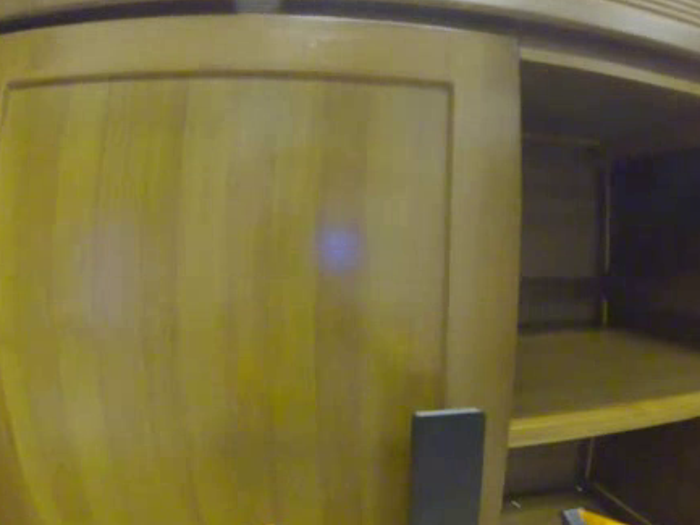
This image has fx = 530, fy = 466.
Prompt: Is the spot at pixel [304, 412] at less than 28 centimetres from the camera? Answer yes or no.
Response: yes

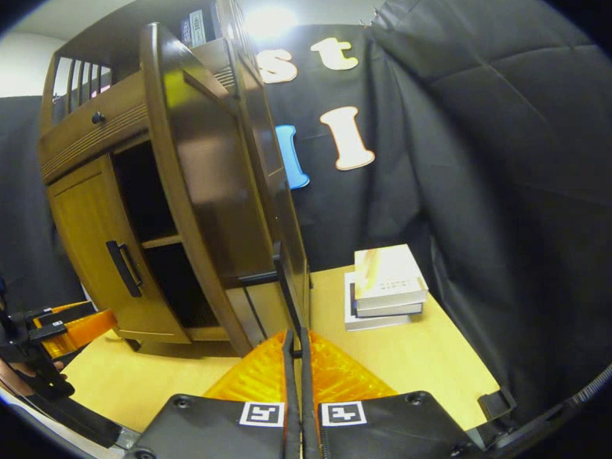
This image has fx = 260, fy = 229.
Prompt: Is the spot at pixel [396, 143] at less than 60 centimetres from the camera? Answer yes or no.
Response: no

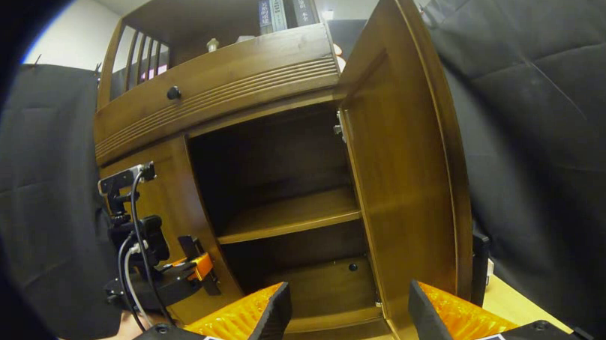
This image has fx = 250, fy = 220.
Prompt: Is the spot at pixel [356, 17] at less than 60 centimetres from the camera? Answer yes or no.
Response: no

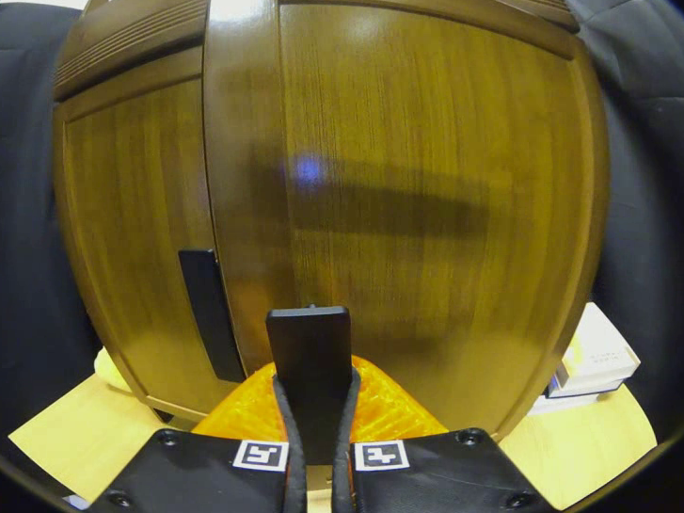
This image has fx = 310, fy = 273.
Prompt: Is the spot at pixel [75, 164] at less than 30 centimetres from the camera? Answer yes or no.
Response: yes

